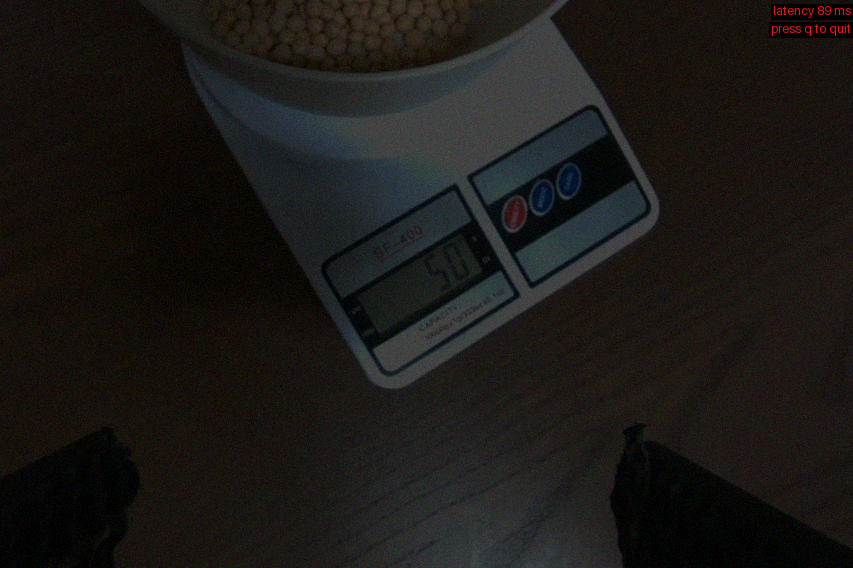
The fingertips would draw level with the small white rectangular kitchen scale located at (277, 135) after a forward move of 5 inches.
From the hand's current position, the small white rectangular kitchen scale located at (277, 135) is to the left.
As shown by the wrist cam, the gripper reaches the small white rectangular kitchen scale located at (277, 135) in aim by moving up.
